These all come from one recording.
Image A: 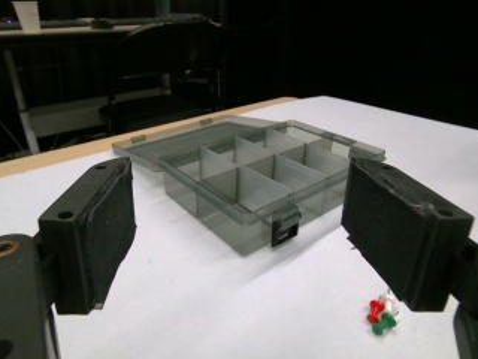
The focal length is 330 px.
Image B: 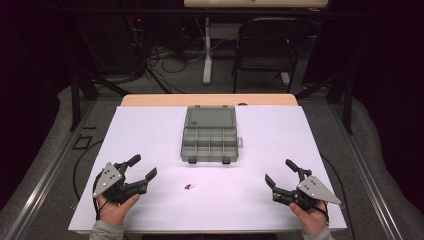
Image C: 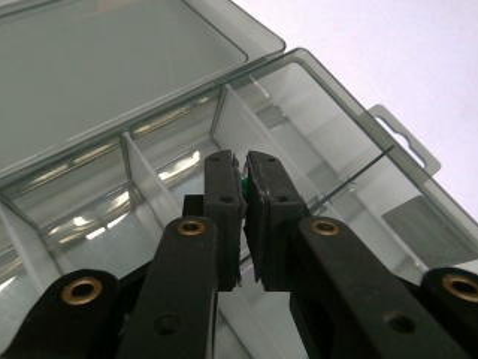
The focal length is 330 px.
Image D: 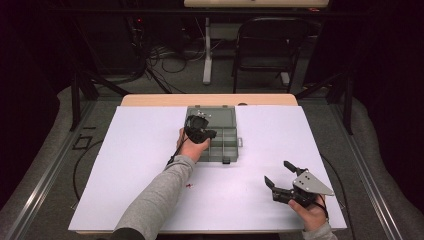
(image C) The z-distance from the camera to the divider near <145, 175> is 4.9 inches.
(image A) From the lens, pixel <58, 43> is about 38.2 inches away.
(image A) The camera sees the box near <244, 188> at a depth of 12.0 inches.
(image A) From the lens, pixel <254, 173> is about 11.3 inches away.
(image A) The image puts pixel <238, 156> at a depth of 14.8 inches.
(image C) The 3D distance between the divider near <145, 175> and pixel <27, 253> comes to 1.9 inches.
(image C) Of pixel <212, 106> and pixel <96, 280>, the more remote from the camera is pixel <212, 106>.
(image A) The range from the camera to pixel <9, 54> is 49.1 inches.
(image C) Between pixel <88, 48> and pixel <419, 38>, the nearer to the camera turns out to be pixel <88, 48>.
